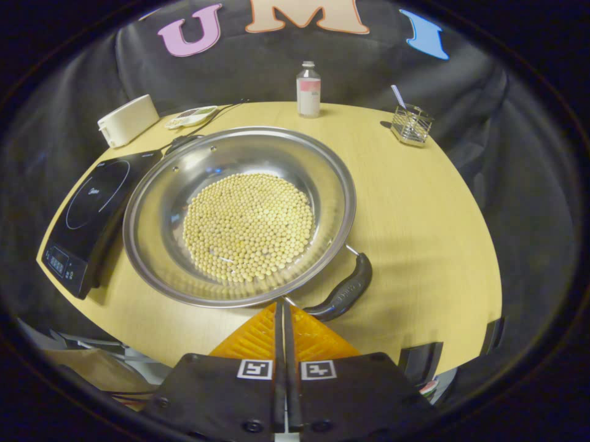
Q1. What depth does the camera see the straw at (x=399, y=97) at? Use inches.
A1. 14.6

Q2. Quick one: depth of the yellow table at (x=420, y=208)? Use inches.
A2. 10.7

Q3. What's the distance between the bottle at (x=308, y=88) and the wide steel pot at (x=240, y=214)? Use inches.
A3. 16.6

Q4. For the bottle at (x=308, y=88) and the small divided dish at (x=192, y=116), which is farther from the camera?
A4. small divided dish

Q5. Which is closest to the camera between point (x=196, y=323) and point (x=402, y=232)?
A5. point (x=196, y=323)

